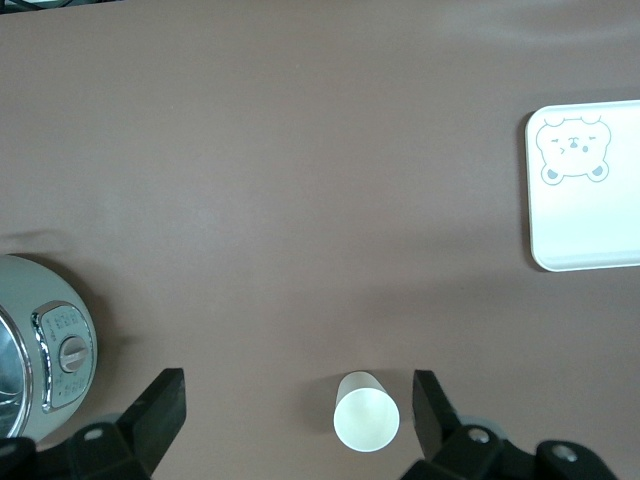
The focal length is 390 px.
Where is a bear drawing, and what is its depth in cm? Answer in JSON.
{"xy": [573, 149], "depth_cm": 52.1}
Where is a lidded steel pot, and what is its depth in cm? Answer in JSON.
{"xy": [41, 360], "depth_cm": 41.2}
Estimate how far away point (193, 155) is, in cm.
51.9
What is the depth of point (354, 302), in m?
0.529
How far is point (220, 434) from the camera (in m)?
0.535
